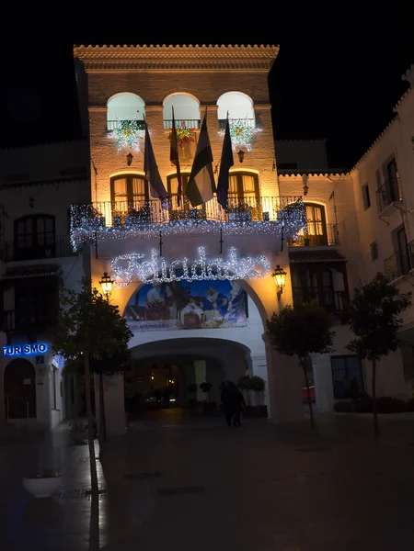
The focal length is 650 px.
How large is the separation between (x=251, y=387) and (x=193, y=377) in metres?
18.9

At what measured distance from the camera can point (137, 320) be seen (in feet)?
97.7

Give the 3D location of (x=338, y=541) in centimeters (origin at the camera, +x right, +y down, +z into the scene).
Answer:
(127, 258, 629)

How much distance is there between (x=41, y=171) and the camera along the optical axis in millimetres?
34250

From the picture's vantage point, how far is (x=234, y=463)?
12.6m

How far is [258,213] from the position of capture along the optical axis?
24922 mm

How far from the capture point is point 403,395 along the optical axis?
26891 mm

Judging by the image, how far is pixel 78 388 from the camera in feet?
137

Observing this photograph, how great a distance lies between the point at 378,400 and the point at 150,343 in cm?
1237

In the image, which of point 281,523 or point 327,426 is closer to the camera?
point 281,523

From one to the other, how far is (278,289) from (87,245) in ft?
24.3

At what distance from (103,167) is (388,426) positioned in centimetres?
1410

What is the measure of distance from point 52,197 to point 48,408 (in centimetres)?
971

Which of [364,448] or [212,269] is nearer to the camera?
[364,448]

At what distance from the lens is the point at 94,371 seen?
19.9 metres

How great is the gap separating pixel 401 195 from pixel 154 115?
10120 millimetres

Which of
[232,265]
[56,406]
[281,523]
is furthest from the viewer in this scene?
[56,406]

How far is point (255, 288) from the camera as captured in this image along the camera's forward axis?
2453 centimetres

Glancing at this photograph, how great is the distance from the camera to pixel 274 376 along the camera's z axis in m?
23.9

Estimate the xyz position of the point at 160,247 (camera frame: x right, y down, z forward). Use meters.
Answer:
(-1.70, -1.03, 23.75)

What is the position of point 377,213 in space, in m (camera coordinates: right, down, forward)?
(6.98, -2.54, 26.53)

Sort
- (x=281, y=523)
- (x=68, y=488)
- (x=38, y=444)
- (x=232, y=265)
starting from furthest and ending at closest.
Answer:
(x=232, y=265) → (x=38, y=444) → (x=68, y=488) → (x=281, y=523)

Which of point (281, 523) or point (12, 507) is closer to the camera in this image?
point (281, 523)
